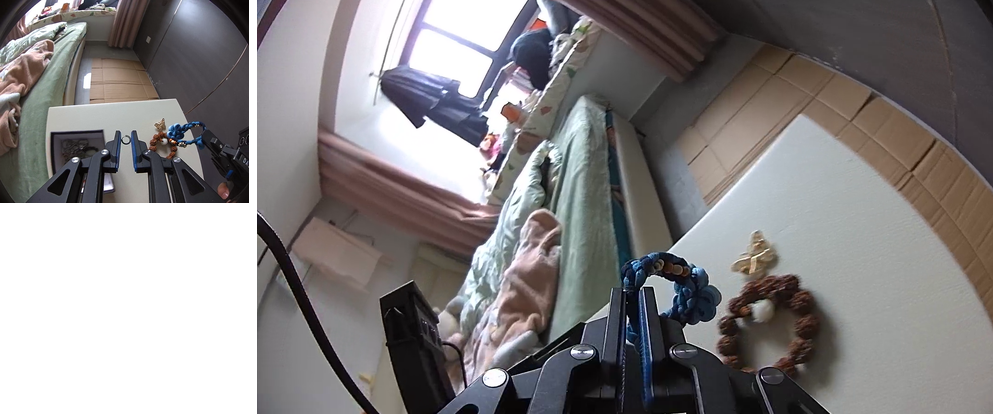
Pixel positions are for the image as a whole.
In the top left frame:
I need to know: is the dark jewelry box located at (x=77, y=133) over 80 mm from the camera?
yes
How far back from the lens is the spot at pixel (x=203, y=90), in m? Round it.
The depth is 0.48 m.
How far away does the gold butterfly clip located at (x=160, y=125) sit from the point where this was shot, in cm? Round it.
Its depth is about 26 cm.
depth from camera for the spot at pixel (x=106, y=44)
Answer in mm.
The depth is 1357 mm.
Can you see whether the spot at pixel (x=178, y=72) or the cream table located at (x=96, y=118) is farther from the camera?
The spot at pixel (x=178, y=72) is the more distant one.
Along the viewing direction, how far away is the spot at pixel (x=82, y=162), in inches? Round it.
It's roughly 3 in from the lens.
